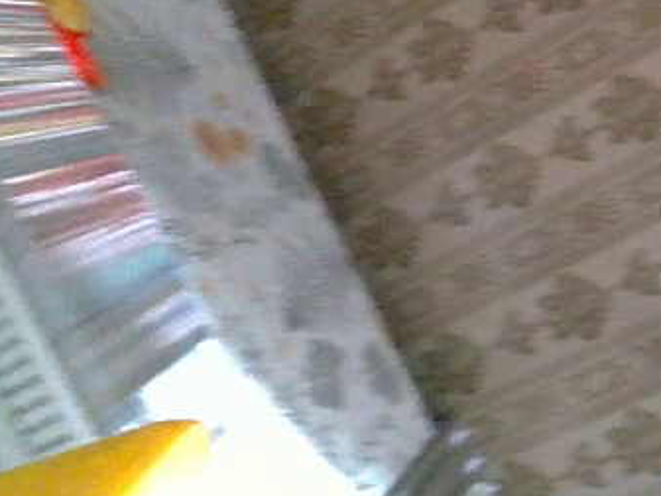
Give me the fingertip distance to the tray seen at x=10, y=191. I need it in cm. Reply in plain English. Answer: The gap between the jaw tips and the tray seen at x=10, y=191 is about 30.4 cm.
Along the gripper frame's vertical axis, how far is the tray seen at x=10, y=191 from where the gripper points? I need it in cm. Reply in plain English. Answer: For the arm to point straight at the tray seen at x=10, y=191, its up/down shift in gripper coordinates is 8.2 cm down.
